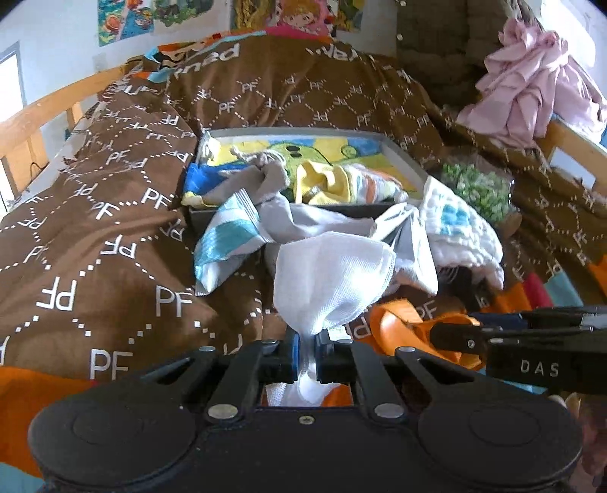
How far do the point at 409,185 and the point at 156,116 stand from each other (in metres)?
0.496

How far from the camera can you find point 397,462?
43mm

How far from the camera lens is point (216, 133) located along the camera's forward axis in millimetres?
462

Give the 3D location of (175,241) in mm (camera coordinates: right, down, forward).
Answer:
(-140, -21, 280)

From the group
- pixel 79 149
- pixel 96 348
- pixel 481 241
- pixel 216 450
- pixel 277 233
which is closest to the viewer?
pixel 216 450

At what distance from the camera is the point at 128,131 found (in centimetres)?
37.7

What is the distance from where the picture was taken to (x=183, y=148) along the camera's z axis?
15.11 inches

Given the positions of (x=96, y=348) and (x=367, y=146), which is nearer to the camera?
(x=96, y=348)

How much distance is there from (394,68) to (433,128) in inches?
11.39

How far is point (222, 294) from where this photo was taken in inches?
9.56

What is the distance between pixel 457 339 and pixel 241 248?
181mm

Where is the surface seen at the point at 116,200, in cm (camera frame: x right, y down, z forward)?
(-20.0, -6.4, 24.4)

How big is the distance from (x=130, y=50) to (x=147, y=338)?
1210 millimetres

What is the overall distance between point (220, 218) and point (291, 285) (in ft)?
0.403

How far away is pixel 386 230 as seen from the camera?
252 millimetres

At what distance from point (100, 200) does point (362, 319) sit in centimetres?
29.9

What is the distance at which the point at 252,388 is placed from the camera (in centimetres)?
7.1

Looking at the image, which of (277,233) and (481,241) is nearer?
(277,233)

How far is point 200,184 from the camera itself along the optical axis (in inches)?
13.58

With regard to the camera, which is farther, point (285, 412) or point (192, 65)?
point (192, 65)

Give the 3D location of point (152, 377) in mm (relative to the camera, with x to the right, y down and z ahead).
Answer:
(-46, 35, 71)

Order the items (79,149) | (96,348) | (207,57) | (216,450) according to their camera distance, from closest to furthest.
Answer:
(216,450) → (96,348) → (79,149) → (207,57)

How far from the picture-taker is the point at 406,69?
0.747 meters
